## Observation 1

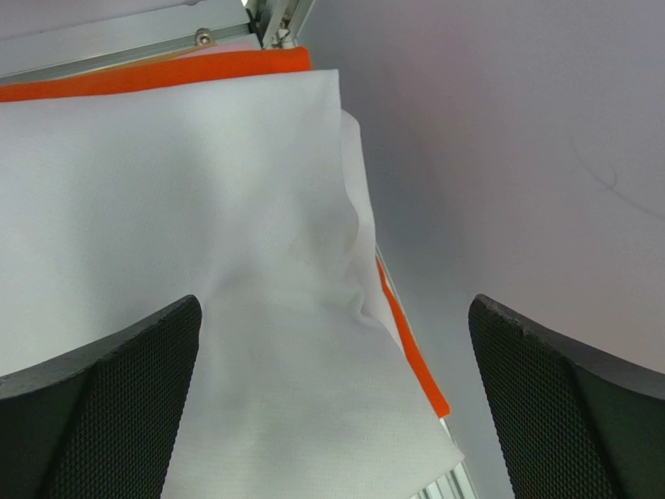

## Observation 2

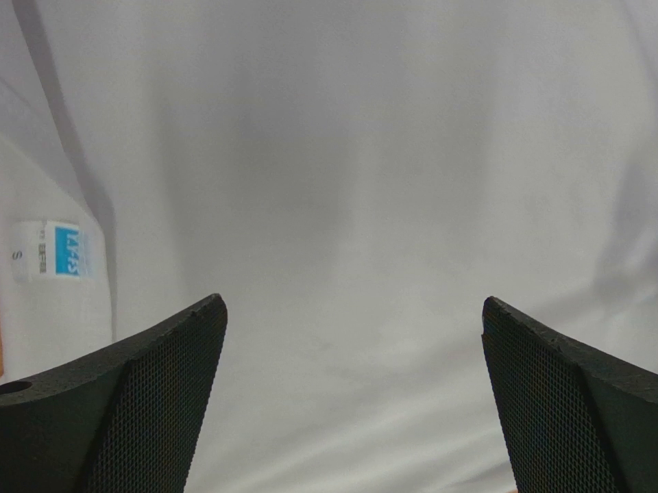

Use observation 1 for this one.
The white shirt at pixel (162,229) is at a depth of nineteen centimetres.
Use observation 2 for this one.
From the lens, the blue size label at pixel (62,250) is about nineteen centimetres away.
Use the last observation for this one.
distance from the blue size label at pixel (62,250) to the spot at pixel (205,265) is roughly six centimetres
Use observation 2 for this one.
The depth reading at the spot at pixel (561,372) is nine centimetres.
